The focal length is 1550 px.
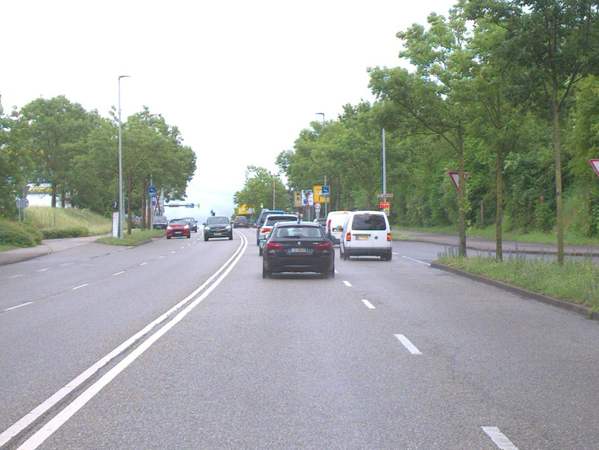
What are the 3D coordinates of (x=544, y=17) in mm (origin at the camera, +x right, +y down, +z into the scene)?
(4867, -4075, 30855)

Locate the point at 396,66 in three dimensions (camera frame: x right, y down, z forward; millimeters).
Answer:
(2975, -4860, 47867)

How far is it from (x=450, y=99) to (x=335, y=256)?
10.5m

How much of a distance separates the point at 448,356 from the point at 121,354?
355 centimetres

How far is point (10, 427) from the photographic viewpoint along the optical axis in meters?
11.1

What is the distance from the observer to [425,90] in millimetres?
47314

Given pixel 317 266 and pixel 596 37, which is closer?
pixel 596 37

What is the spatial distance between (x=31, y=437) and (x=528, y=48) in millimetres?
23097

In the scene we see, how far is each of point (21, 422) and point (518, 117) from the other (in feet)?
98.4

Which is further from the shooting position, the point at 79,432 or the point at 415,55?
the point at 415,55

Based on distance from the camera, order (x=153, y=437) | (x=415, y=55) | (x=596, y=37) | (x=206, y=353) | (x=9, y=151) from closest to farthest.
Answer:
(x=153, y=437), (x=206, y=353), (x=596, y=37), (x=415, y=55), (x=9, y=151)

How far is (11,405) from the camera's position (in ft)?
41.4

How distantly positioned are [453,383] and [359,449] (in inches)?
170

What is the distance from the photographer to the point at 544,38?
102ft

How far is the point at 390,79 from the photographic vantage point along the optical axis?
4781 centimetres

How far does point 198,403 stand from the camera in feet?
41.5

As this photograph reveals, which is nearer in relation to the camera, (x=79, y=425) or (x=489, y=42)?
(x=79, y=425)

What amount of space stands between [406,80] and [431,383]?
1330 inches

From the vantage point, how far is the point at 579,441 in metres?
10.6

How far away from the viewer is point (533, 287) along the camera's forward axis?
104ft

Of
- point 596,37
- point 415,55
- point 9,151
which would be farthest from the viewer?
point 9,151

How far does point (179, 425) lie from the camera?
1144 centimetres

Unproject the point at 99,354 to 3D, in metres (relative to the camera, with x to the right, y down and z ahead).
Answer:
(-2.17, 1.40, 16.89)
